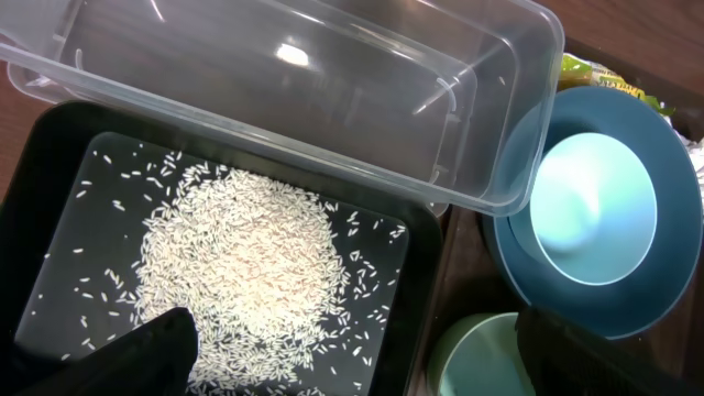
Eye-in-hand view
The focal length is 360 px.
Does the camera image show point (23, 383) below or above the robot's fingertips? Below
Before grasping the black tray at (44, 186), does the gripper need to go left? Yep
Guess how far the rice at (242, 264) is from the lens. 263 mm
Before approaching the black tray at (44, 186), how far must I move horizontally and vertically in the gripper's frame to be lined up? Left: 202 mm, then down: 22 mm
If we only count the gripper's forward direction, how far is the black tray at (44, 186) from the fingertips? 139 mm
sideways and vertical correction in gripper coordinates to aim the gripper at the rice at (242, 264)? Left: 82 mm, then down: 87 mm
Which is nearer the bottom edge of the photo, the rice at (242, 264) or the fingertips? The fingertips
